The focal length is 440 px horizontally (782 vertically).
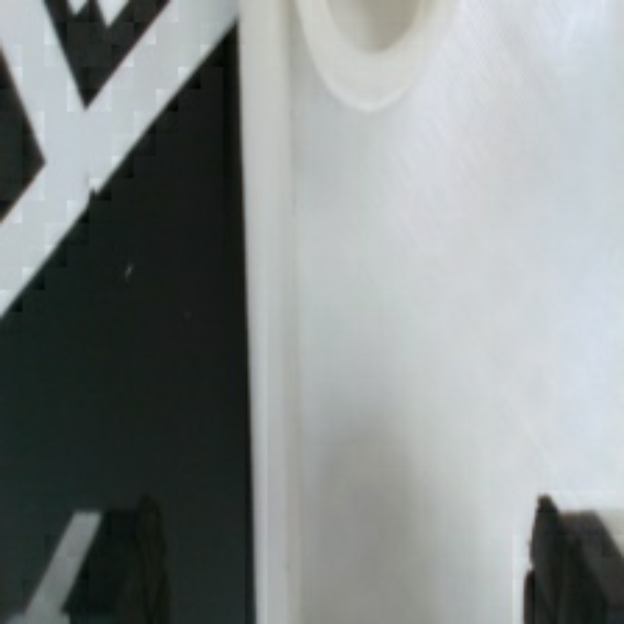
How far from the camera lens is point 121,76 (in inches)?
4.37

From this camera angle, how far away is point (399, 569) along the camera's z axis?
12.0cm

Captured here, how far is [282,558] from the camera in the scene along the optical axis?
118 mm

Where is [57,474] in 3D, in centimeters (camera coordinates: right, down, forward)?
(-7.1, 2.6, 12.1)

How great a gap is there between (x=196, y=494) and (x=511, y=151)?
9.6 centimetres

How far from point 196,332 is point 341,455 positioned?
43 millimetres

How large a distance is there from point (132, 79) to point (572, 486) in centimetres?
12.7

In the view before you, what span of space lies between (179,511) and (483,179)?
3.69 inches

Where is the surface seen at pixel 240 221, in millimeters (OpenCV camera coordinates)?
(-19, -12, 113)

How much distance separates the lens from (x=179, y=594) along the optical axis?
0.404ft

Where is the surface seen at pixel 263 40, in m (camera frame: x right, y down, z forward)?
(-0.013, -0.036, 0.106)

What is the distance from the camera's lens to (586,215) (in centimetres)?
10.9

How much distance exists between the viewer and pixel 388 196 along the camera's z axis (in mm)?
111

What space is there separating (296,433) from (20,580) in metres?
0.083

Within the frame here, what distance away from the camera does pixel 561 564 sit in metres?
0.075

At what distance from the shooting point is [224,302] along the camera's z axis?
0.378 feet

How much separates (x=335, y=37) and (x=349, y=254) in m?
0.030

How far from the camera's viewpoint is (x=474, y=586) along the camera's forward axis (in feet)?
0.391
